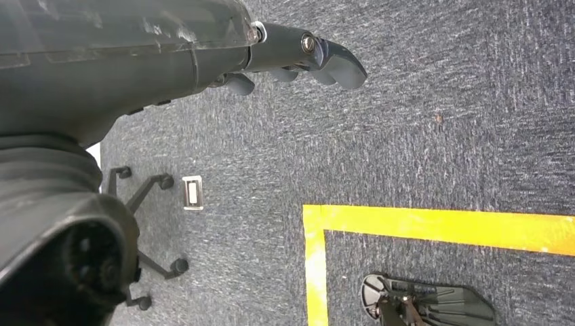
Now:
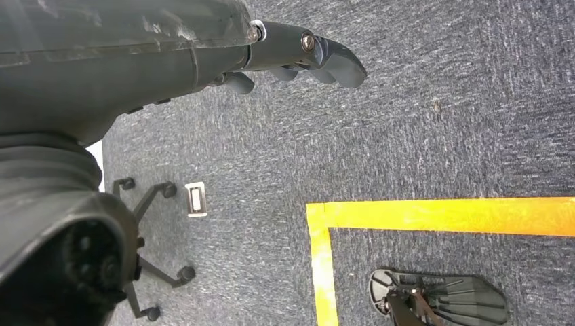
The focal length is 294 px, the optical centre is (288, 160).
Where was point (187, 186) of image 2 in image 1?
[184, 179]
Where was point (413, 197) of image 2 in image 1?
[410, 205]
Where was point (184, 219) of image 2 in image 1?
[179, 212]
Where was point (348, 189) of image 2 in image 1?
[346, 193]
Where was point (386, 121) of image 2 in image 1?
[387, 128]
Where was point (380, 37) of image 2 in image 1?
[386, 43]
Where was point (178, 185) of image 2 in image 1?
[175, 178]
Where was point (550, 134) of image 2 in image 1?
[549, 152]
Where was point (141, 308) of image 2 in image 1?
[133, 296]
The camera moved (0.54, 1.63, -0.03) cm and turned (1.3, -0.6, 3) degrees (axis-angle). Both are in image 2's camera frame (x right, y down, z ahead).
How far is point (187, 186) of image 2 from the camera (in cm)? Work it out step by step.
Same point in image 1: (184, 179)
Lens distortion: small
Corrected for the turn = (184, 179) rotated by (-1.3, 0.6, -3) degrees = (189, 191)
Parallax in y = 191 - 186 = 5 px, too small to triangulate
Estimated depth ≈ 103.3 cm
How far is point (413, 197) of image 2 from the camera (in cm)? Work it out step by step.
Same point in image 1: (410, 205)
Lens distortion: small
Corrected for the turn = (410, 205) rotated by (-1.3, 0.6, -3) degrees = (416, 205)
Parallax in y = 205 - 197 = 8 px, too small to triangulate
Estimated depth ≈ 56.3 cm
